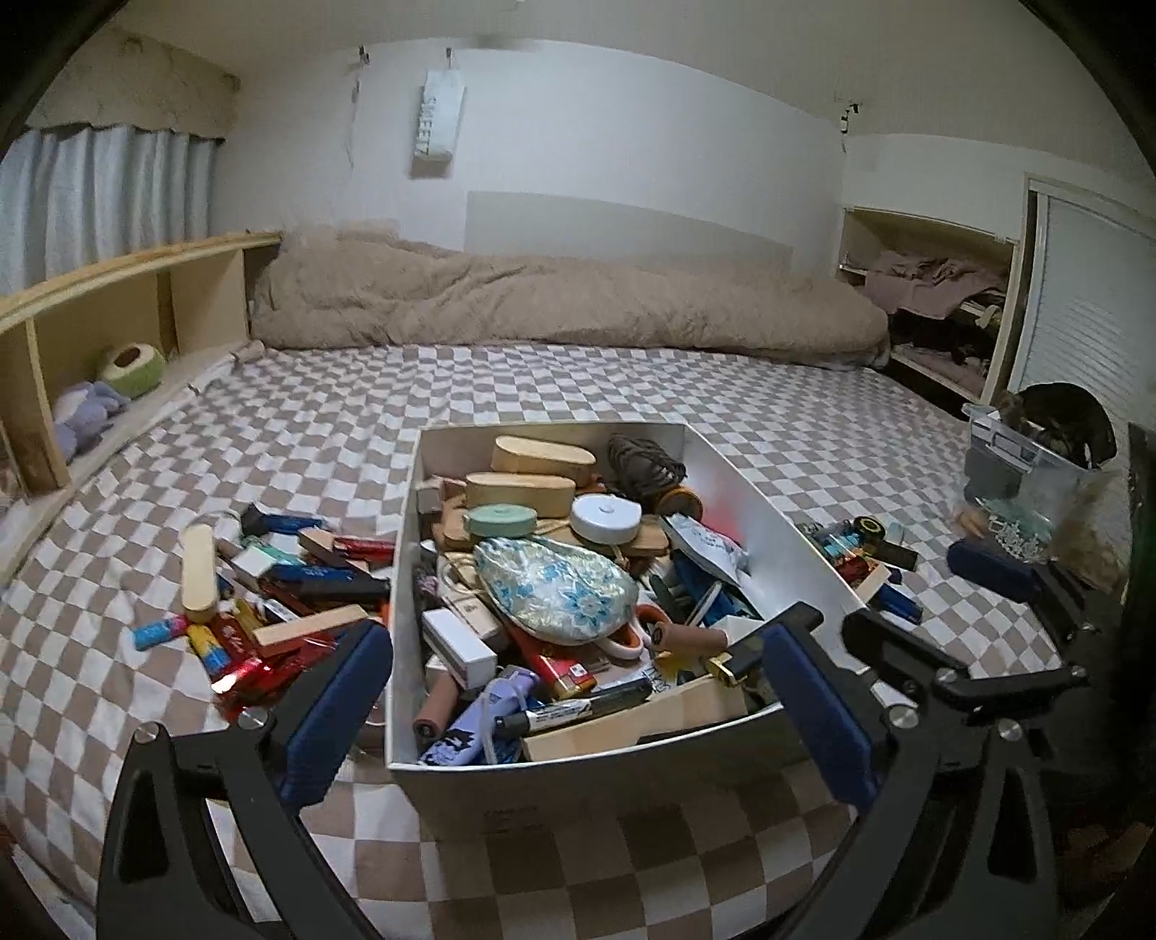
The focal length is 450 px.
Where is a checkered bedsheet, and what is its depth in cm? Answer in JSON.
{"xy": [311, 432], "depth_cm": 57.7}
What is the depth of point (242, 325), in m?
0.82
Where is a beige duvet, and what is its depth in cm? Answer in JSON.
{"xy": [351, 288], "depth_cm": 88.8}
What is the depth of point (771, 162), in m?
1.13
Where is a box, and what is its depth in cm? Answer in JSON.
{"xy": [459, 801], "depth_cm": 15.1}
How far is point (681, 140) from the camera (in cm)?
106.9
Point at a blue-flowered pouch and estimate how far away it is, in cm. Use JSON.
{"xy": [568, 595], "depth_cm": 24.8}
